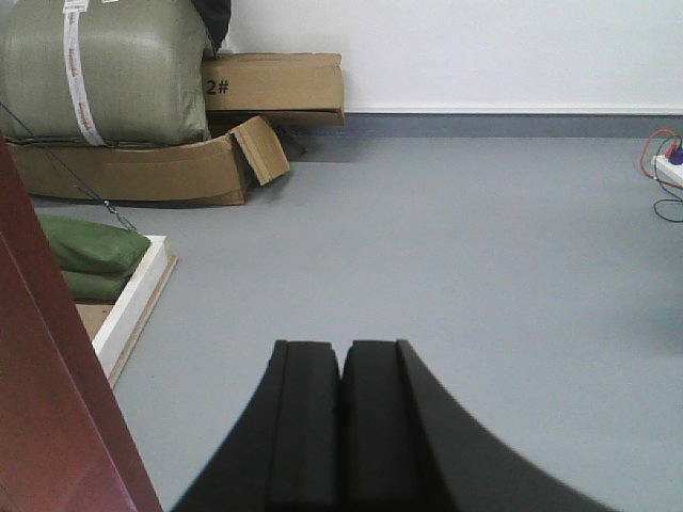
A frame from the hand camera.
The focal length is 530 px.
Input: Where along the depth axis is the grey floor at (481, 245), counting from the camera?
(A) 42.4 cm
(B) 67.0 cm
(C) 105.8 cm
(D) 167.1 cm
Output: (D) 167.1 cm
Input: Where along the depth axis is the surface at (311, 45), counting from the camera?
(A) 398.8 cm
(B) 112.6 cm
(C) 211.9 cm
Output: (C) 211.9 cm
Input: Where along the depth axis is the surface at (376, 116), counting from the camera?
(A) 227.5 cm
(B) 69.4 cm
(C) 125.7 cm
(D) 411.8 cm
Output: (A) 227.5 cm
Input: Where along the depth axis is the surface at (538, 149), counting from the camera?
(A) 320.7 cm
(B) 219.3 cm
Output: (B) 219.3 cm
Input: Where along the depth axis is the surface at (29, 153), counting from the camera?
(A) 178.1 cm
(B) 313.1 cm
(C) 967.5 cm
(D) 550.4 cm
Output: (A) 178.1 cm
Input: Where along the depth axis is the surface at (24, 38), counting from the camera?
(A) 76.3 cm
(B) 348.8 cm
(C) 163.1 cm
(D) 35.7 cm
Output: (C) 163.1 cm
